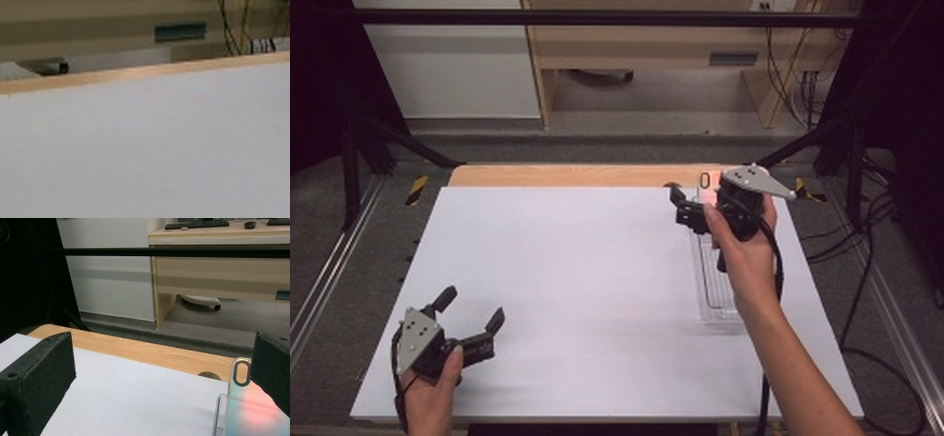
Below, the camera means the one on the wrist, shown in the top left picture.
Find the depth of the surface at 99,31. No need to be exact. Don't use digits. -> five feet
What's the distance to the surface at 97,213 from the camera position? No need to be exact. Don't use digits. -> one foot
Does the surface at 67,9 fall at a range of less than 10 feet from the camera? -> yes
What margin of depth does the surface at 159,27 have over the surface at 239,179? No need to be exact. Don't use digits. -> four feet
What distance separates the surface at 73,33 from the camera? No need to be exact. Don't use digits. -> five feet
Give me the depth of the surface at 272,17. No need to be exact. Don't use digits. -> six feet
